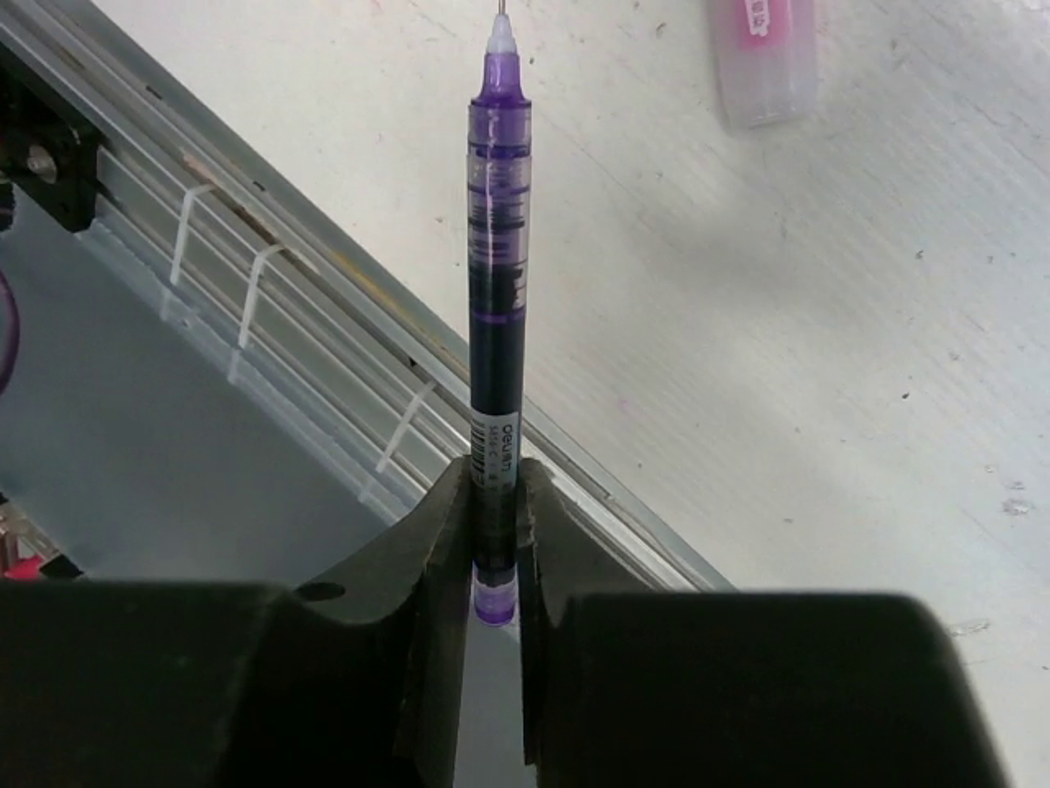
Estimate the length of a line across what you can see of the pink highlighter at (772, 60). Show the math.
Real size ~ 2.4 cm
Edge pixels: (717, 64), (816, 58)
Size in the image = sqrt((816 - 717)**2 + (64 - 58)**2) = 99 px
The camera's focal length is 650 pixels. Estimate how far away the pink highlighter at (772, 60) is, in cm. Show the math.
Depth = focal length * real size / size in the image = 650 * 2.4 / 99 = 15.8 cm
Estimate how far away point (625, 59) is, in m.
0.188
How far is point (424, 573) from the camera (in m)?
0.083
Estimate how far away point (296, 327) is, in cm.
31.9
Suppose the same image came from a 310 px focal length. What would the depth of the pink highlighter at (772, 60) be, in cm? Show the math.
Depth = focal length * real size / size in the image = 310 * 2.4 / 99 = 7.5 cm
